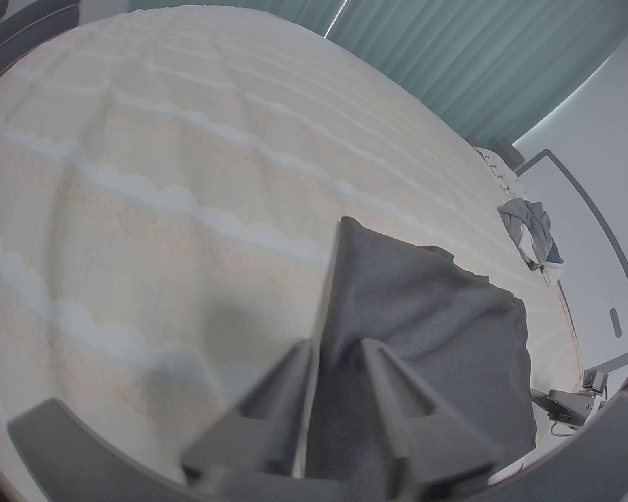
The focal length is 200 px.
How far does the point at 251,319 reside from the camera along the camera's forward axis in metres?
0.098

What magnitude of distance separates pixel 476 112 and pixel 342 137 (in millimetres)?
1730

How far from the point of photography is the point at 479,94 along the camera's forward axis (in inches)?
36.70

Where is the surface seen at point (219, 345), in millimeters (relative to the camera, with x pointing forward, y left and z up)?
(86, 43, -43)

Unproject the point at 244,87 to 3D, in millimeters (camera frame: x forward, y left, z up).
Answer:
(182, 82, 178)

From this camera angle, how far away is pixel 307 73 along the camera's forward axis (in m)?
0.286

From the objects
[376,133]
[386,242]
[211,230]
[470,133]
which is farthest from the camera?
[470,133]

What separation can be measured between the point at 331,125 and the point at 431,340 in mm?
244

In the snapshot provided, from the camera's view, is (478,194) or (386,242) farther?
(478,194)

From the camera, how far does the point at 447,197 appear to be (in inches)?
11.45

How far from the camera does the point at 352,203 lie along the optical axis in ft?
0.561

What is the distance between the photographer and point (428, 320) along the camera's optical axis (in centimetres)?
12.9

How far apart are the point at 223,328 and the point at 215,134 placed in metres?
0.136

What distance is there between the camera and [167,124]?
0.119 meters

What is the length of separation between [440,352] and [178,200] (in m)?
0.198

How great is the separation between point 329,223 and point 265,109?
139 mm

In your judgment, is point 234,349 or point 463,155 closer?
point 234,349

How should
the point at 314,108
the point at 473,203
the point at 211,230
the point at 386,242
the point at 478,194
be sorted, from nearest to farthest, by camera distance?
the point at 211,230 < the point at 386,242 < the point at 314,108 < the point at 473,203 < the point at 478,194

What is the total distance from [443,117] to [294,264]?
176.8 centimetres

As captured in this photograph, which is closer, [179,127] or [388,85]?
[179,127]

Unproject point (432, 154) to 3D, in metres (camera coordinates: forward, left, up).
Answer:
(0.372, -0.254, 0.210)

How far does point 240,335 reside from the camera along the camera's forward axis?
9.2cm

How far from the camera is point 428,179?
0.938ft
